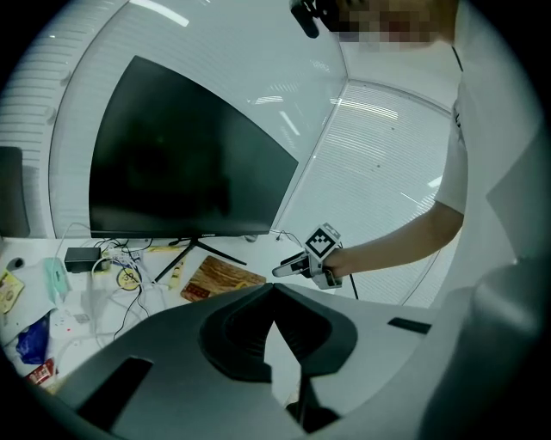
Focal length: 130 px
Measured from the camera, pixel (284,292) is 3.4 inches away.
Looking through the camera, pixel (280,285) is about 3.9 inches away.
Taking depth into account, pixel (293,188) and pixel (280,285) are 39.7 inches apart.
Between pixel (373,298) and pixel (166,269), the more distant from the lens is pixel (373,298).
